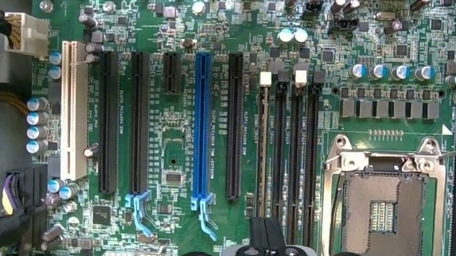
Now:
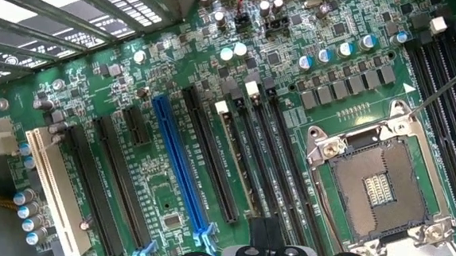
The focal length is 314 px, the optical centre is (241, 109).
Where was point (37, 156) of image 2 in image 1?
[66, 68]
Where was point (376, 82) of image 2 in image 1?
[419, 114]
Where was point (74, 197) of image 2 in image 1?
[86, 122]
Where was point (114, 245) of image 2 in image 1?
[110, 181]
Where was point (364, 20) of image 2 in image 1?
[428, 50]
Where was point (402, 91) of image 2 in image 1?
[438, 132]
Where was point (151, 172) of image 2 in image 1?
[170, 123]
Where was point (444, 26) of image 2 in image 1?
out of view
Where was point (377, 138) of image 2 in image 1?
[399, 168]
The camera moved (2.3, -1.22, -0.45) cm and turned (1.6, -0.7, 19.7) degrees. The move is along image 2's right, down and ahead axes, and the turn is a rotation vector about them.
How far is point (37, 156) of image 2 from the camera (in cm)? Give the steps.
Same point in image 1: (66, 68)
Lens distortion: small
With the camera's turn undone = (66, 68) rotated by (-1.6, 0.7, -19.7) degrees = (69, 137)
Parallax in x = 69 - 37 = 32 px
Pixels from centre = 69 - 241 = -172 px
Depth = (focal length * move right - pixels from centre * move ahead) / parallax = (314 * 2.3 - (-172) * (-0.45)) / 32 = (722.2 - 77.4) / 32 = 644.8 / 32 = 20.1 cm
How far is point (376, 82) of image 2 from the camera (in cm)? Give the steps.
Same point in image 1: (419, 114)
Lens distortion: small
With the camera's turn undone = (419, 114) rotated by (-1.6, 0.7, -19.7) degrees = (416, 61)
Parallax in x = 416 - 376 = 40 px
Pixels from centre = 416 - 241 = 175 px
Depth = (focal length * move right - pixels from centre * move ahead) / parallax = (314 * 2.3 - 175 * (-0.45)) / 40 = (722.2 - (-78.75)) / 40 = 800.95 / 40 = 20.0 cm
